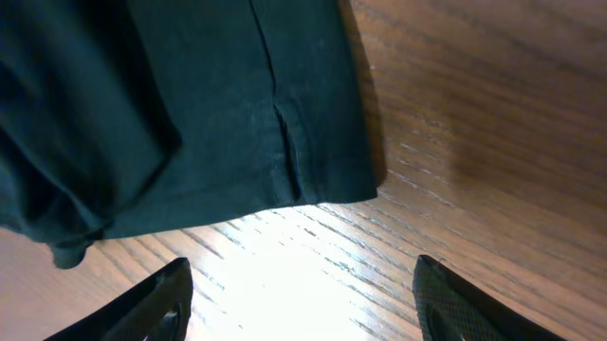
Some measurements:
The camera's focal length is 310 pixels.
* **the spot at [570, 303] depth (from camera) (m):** 0.12
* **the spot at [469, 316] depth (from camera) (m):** 0.06
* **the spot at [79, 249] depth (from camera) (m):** 0.17
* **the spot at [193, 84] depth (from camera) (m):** 0.15
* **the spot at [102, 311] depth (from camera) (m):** 0.06
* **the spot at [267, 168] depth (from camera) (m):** 0.15
